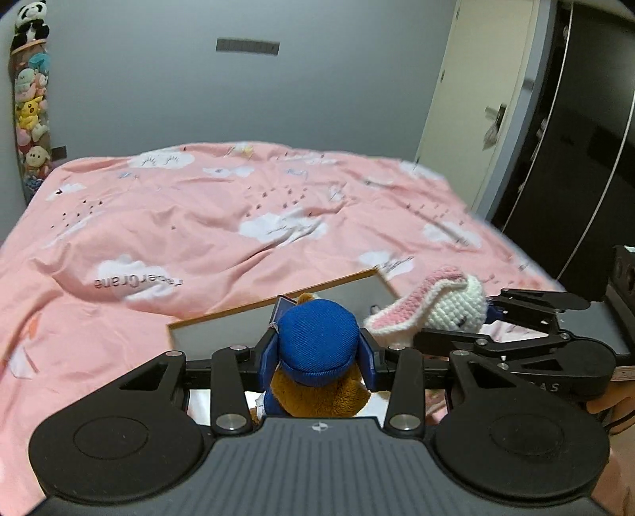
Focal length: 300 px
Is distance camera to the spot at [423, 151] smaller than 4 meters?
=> Yes.
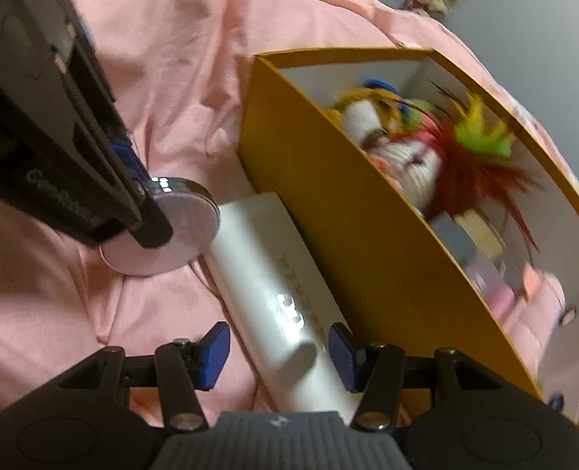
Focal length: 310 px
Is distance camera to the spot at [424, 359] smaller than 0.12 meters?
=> Yes.
